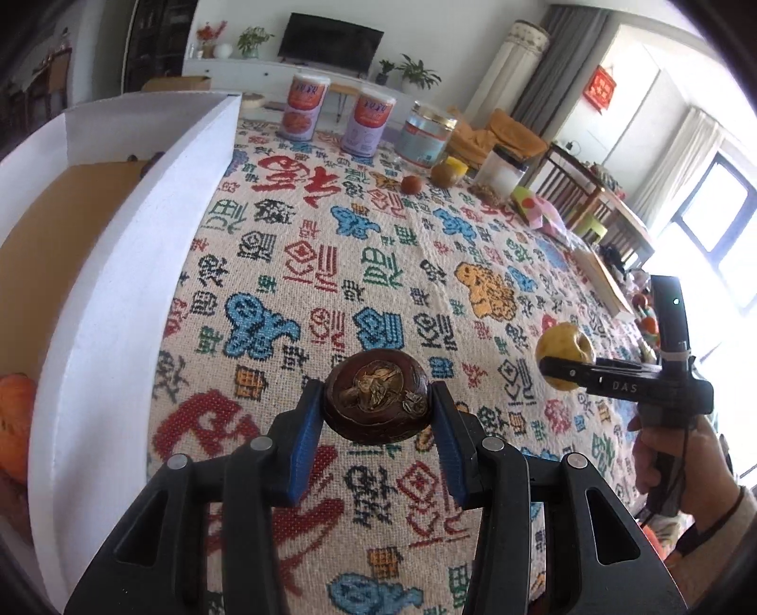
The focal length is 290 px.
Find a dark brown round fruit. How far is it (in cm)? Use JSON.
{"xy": [376, 409], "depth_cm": 9.9}
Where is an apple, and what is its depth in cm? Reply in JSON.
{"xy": [564, 348], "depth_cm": 23.9}
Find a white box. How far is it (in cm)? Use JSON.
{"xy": [141, 264], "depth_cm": 12.3}
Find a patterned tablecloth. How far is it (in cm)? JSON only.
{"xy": [378, 264], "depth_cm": 29.5}
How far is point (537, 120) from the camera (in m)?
1.851
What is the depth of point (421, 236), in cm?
35.7
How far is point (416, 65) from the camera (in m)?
1.946
